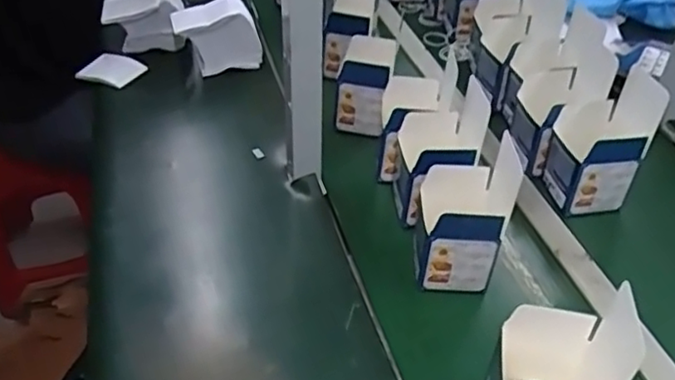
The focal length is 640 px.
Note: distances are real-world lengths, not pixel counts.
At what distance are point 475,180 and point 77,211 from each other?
4.255 feet

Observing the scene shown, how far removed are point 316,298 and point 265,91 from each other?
426 millimetres

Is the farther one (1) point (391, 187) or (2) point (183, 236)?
(1) point (391, 187)

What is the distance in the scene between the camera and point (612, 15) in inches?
44.49

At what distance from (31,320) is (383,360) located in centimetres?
112.1

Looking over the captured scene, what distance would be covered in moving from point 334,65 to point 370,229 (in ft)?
1.07

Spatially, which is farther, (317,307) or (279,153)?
(279,153)

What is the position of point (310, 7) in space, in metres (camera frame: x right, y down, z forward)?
(-0.030, -0.200, 0.699)

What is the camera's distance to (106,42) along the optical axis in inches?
43.33

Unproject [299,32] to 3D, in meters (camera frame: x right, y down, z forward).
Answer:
(-0.044, -0.179, 0.723)

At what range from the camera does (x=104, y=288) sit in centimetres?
72.8

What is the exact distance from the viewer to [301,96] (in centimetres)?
78.4

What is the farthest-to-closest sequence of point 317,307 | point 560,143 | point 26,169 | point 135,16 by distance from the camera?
point 26,169 → point 135,16 → point 560,143 → point 317,307

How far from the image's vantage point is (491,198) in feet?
2.43

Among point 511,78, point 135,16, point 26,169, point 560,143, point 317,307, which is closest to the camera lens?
point 317,307

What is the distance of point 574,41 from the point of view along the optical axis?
89.3 cm

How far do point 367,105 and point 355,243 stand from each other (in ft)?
0.68

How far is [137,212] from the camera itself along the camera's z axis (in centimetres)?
81.3

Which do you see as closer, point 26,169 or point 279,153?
point 279,153

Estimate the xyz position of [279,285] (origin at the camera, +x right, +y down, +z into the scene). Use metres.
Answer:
(-0.069, 0.113, 0.750)

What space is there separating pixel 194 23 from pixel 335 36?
228 mm

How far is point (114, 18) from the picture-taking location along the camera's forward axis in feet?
3.48

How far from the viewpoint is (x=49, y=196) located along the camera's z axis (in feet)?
5.42
